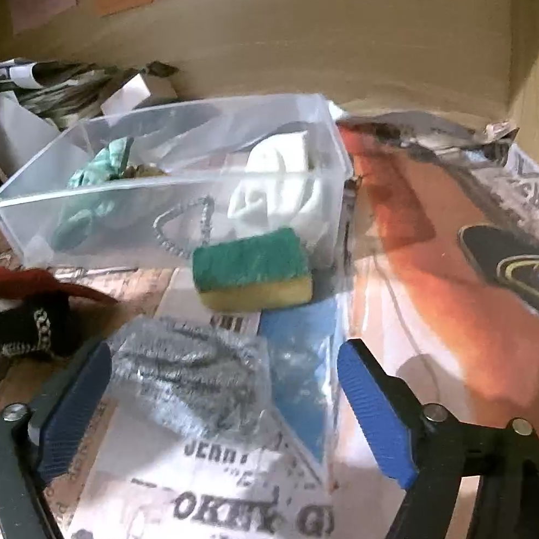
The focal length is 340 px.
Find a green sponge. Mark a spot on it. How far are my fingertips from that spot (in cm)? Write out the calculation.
Where the fingertips would meet: pixel (226, 350), depth ≈ 12.9 cm
Green sponge: pixel (251, 266), depth ≈ 18.1 cm
Forward = object depth - fingertip depth = 18.1 - 12.9 = 5.2 cm
Right of the fingertips ≈ 1.4 cm
Down from the fingertips ≈ -3.2 cm
Straight-line distance = √(forward² + right² + down²) = √(5.2² + 1.4² + (-3.2)²) = 6.3 cm
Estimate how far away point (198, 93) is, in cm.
40.5
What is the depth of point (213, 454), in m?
0.13
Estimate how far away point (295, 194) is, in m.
0.18
